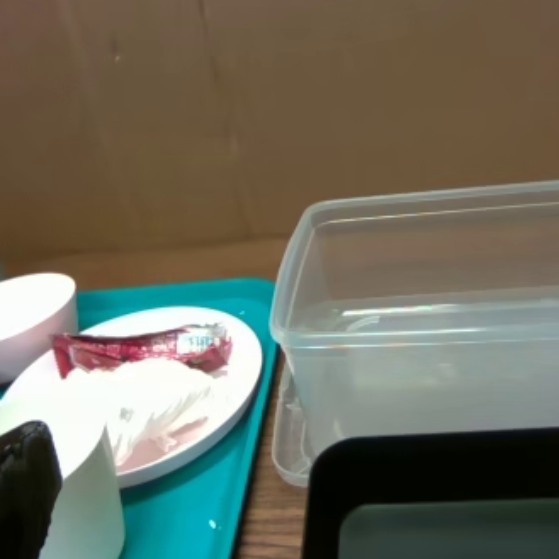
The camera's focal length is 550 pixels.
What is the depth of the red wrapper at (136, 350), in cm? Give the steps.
Physical size ≈ 13.5 cm
Endpoints: (55, 354), (230, 346)
Size in pixels = √((230 - 55)² + (354 - 346)²) = 175 px
Distance from the camera = focal length × physical size / size in pixels = 550 × 13.5 / 175 = 42.4 cm
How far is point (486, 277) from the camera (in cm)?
44.6
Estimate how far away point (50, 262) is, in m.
0.680
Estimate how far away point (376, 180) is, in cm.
60.6
